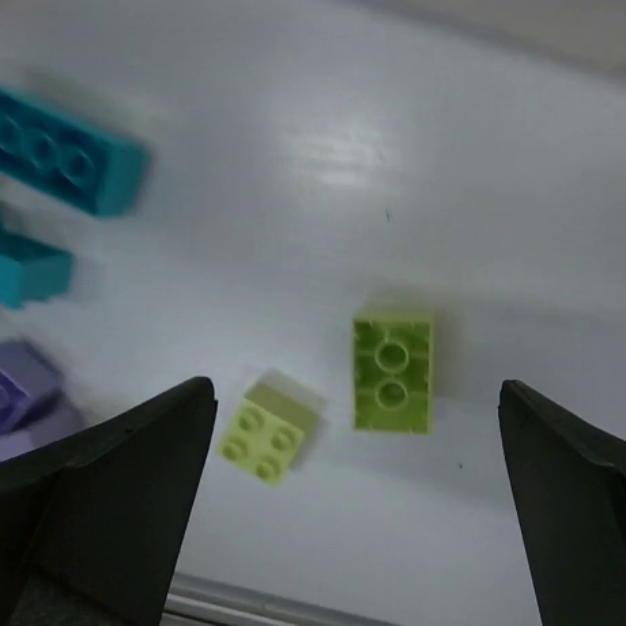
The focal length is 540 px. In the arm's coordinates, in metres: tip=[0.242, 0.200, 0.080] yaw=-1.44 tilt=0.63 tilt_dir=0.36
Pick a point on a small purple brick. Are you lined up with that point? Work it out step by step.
Small purple brick: pixel (4, 388)
Going straight down, the gripper lands at: (387, 332)
Gap right in the image ≈ -0.173 m
Gap up in the image ≈ -0.033 m
Image right, in the arm's axes = (cos(yaw), sin(yaw)) = (cos(-1.44), sin(-1.44)) = (0.130, -0.991)
Image up, in the arm's axes = (-sin(yaw), cos(yaw)) = (0.991, 0.130)
Move = gap right * image right + gap up * image up = -0.173 * (0.130, -0.991) + (-0.033) * (0.991, 0.130) = (-0.055, 0.167) m
Target = tip + move = (0.242, 0.200) + (-0.055, 0.167) = (0.187, 0.367) m
Distance to move = sqrt((-0.055)^2 + 0.167^2) = 0.176 m
Lined up (within 0.02 m)? 0.176 >= 0.02, so no
